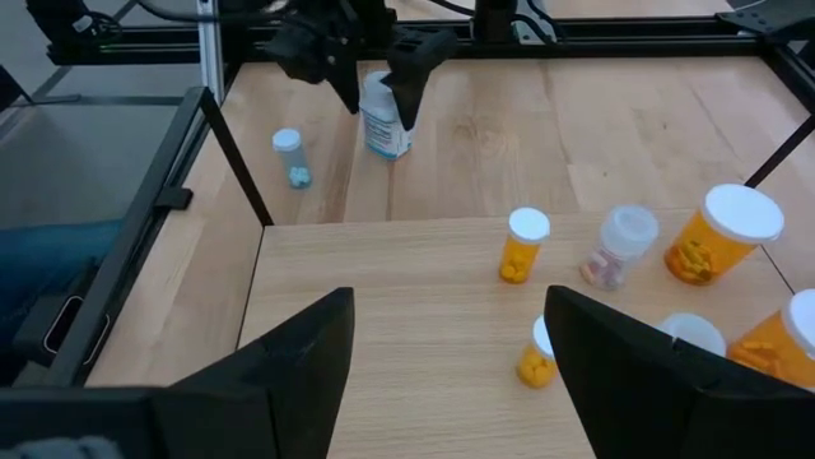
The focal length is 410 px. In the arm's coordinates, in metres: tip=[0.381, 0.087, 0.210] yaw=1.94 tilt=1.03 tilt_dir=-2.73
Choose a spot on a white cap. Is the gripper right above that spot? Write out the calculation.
White cap: at (743, 214)
Where the gripper would land: (445, 445)
Gap right in the image ≈ 0.195 m
Gap up in the image ≈ 0.119 m
Image right, in the arm's axes = (cos(yaw), sin(yaw)) = (cos(1.94), sin(1.94)) = (-0.361, 0.933)
Image up, in the arm's axes = (-sin(yaw), cos(yaw)) = (-0.933, -0.361)
Move = gap right × image right + gap up × image up = 0.195 × (-0.361, 0.933) + 0.119 × (-0.933, -0.361) = (-0.181, 0.139) m
Goal = tip + move = (0.381, 0.087) + (-0.181, 0.139) = (0.200, 0.226) m
Length of the move = √((-0.181)² + 0.139²) = 0.228 m
Lined up (within 0.02 m)? 0.228 ≥ 0.02, so no
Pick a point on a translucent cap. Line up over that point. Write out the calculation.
Translucent cap: at (629, 231)
Where the gripper would land: (445, 445)
Gap right in the image ≈ 0.122 m
Gap up in the image ≈ 0.111 m
Image right, in the arm's axes = (cos(yaw), sin(yaw)) = (cos(1.94), sin(1.94)) = (-0.361, 0.933)
Image up, in the arm's axes = (-sin(yaw), cos(yaw)) = (-0.933, -0.361)
Move = gap right × image right + gap up × image up = 0.122 × (-0.361, 0.933) + 0.111 × (-0.933, -0.361) = (-0.148, 0.074) m
Goal = tip + move = (0.381, 0.087) + (-0.148, 0.074) = (0.233, 0.161) m
Length of the move = √((-0.148)² + 0.074²) = 0.165 m
Lined up to begin with (within 0.02 m)? 0.165 ≥ 0.02, so no
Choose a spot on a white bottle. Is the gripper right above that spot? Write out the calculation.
White bottle: at (389, 140)
Where the gripper would land: (445, 445)
Gap right in the image ≈ -0.046 m
Gap up in the image ≈ 0.300 m
Image right, in the arm's axes = (cos(yaw), sin(yaw)) = (cos(1.94), sin(1.94)) = (-0.361, 0.933)
Image up, in the arm's axes = (-sin(yaw), cos(yaw)) = (-0.933, -0.361)
Move = gap right × image right + gap up × image up = -0.046 × (-0.361, 0.933) + 0.300 × (-0.933, -0.361) = (-0.263, -0.151) m
Goal = tip + move = (0.381, 0.087) + (-0.263, -0.151) = (0.118, -0.064) m
Length of the move = √((-0.263)² + (-0.151)²) = 0.303 m
Lined up (within 0.02 m)? 0.303 ≥ 0.02, so no
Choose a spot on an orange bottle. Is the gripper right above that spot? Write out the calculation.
Orange bottle: at (773, 349)
Where the gripper would land: (445, 445)
Gap right in the image ≈ 0.191 m
Gap up in the image ≈ 0.042 m
Image right, in the arm's axes = (cos(yaw), sin(yaw)) = (cos(1.94), sin(1.94)) = (-0.361, 0.933)
Image up, in the arm's axes = (-sin(yaw), cos(yaw)) = (-0.933, -0.361)
Move = gap right × image right + gap up × image up = 0.191 × (-0.361, 0.933) + 0.042 × (-0.933, -0.361) = (-0.108, 0.163) m
Goal = tip + move = (0.381, 0.087) + (-0.108, 0.163) = (0.273, 0.250) m
Length of the move = √((-0.108)² + 0.163²) = 0.196 m
Lined up (within 0.02 m)? 0.196 ≥ 0.02, so no
